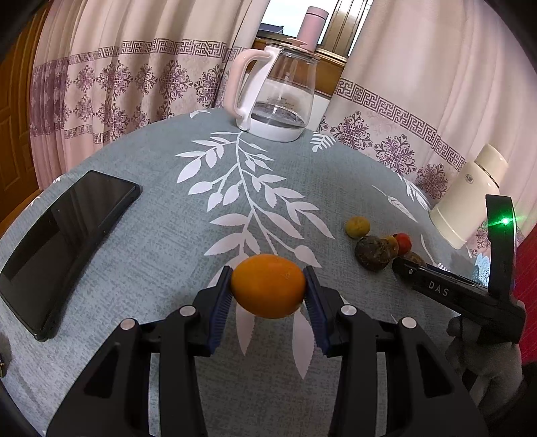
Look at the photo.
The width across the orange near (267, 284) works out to 3.8 centimetres.
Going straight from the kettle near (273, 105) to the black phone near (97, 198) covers 32.9 centimetres.
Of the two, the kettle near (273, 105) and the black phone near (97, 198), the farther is the kettle.
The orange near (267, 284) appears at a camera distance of 9.6 centimetres.
